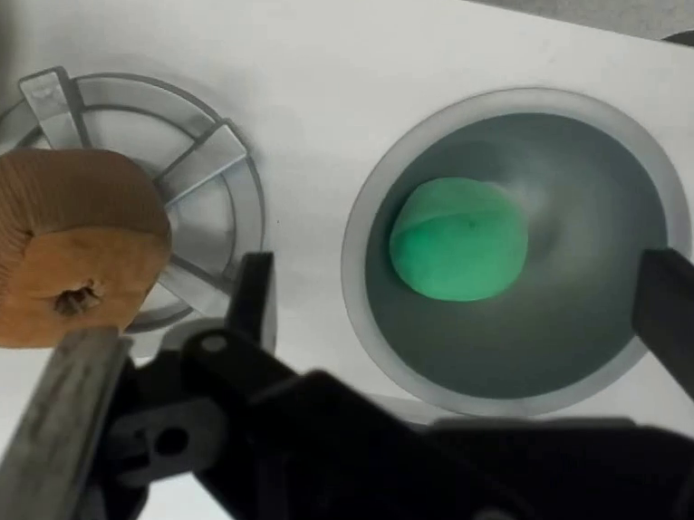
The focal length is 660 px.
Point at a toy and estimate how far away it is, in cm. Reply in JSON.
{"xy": [460, 240], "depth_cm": 30.4}
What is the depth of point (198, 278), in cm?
28.0
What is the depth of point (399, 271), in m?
0.312
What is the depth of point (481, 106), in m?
0.295
